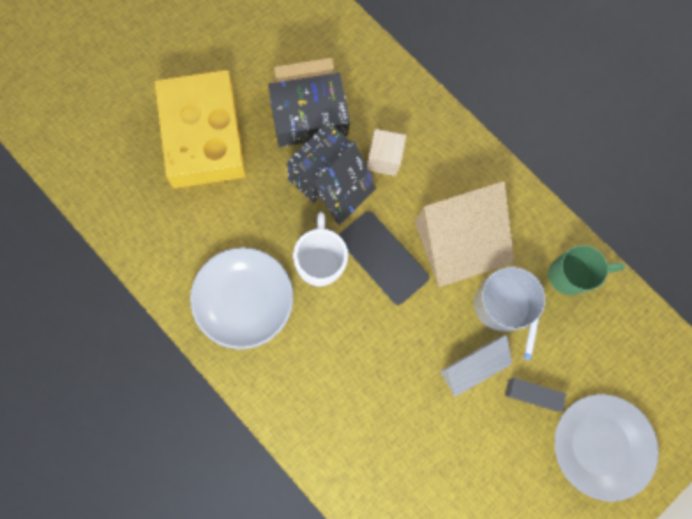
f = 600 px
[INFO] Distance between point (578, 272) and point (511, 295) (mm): 121mm
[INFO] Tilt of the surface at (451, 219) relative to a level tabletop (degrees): 36°
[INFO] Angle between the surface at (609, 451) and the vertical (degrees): 90°
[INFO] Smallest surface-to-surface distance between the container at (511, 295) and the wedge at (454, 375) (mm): 11mm
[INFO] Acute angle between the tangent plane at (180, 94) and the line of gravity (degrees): 90°
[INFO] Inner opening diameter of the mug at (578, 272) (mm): 70mm
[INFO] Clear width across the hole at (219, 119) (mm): 38mm
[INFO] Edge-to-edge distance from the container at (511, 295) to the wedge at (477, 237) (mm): 14mm
